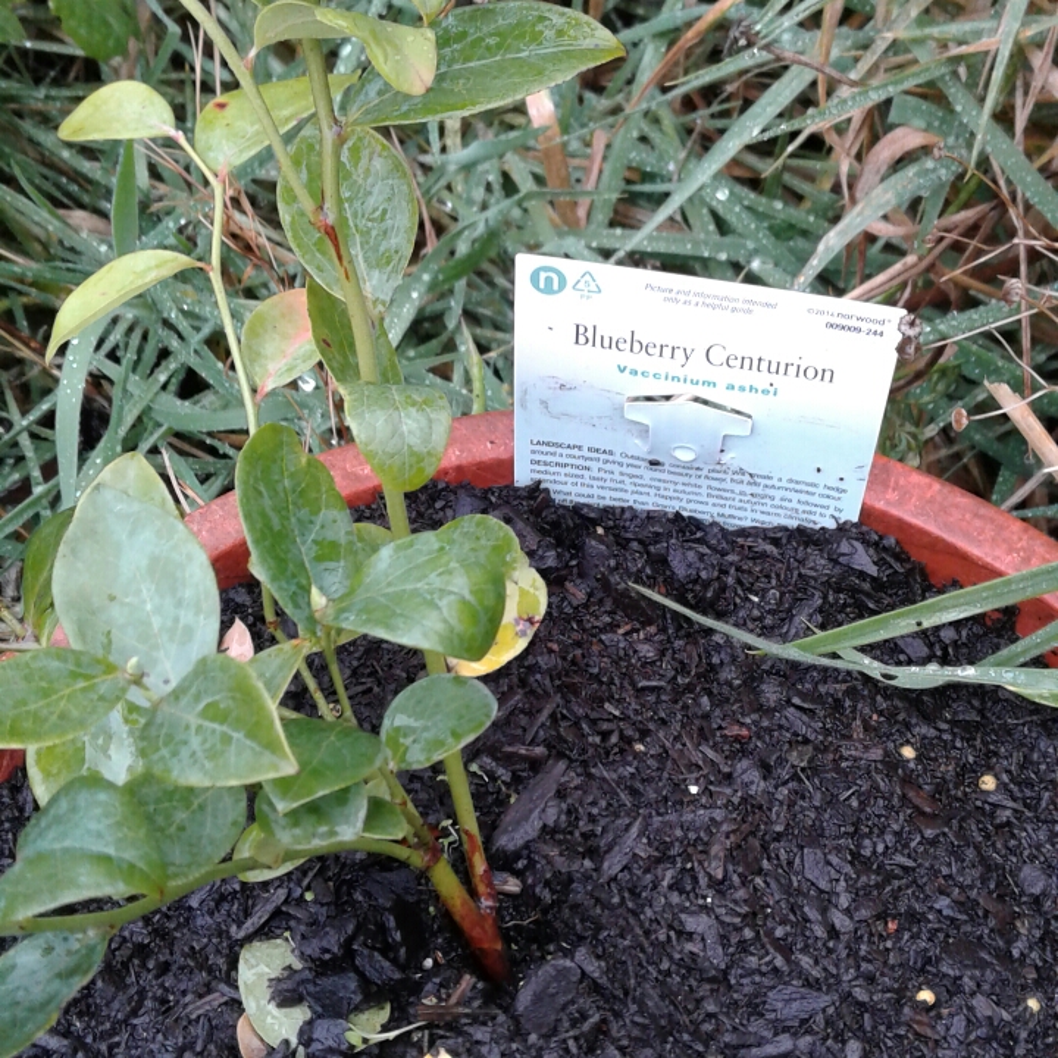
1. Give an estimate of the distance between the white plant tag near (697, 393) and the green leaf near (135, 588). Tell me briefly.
20.3 centimeters
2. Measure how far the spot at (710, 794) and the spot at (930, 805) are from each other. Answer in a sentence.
I get 6.1 centimeters.
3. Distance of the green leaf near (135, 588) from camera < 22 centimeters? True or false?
False.
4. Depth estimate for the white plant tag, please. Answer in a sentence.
The camera is 49.5 centimeters from the white plant tag.
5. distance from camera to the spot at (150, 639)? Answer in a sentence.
That's 34.4 centimeters.
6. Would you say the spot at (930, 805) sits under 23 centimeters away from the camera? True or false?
False.
